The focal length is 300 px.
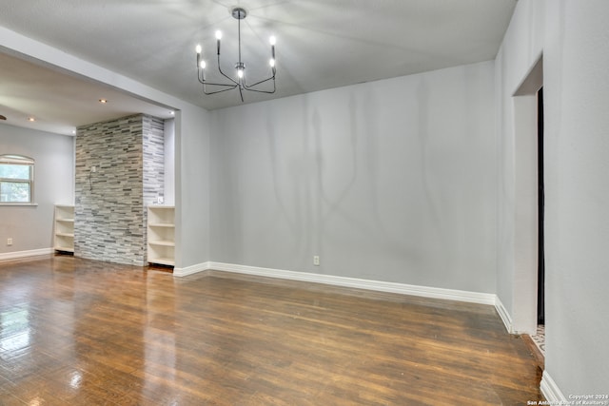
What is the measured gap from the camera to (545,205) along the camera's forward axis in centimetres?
183

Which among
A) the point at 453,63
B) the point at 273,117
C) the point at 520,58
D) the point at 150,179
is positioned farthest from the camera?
the point at 150,179

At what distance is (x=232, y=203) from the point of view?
4.89 meters

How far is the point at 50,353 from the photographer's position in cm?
227

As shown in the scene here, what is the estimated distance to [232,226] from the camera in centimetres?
488

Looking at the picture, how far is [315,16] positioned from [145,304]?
3.45m

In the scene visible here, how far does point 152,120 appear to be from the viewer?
5.55 meters

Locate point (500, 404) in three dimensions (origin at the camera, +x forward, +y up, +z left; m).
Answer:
(1.67, -1.14, -1.11)

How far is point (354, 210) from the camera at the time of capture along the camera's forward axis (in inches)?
155

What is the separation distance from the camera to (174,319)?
293 centimetres

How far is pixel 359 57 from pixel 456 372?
9.97 ft

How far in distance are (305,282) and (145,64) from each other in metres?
3.40

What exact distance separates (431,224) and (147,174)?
488 cm

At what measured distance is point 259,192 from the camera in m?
4.65

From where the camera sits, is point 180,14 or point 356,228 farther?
point 356,228

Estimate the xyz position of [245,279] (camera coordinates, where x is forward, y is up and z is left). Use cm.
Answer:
(444, -114, 88)

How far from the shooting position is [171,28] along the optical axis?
2684 mm

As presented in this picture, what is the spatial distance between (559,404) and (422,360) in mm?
765

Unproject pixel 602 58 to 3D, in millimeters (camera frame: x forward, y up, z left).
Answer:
(1201, 589, -1214)

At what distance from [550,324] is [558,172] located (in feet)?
2.90

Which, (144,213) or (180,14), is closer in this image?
(180,14)

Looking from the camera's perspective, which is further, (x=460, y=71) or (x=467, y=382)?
(x=460, y=71)

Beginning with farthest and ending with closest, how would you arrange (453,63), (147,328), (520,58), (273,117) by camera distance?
(273,117) → (453,63) → (147,328) → (520,58)
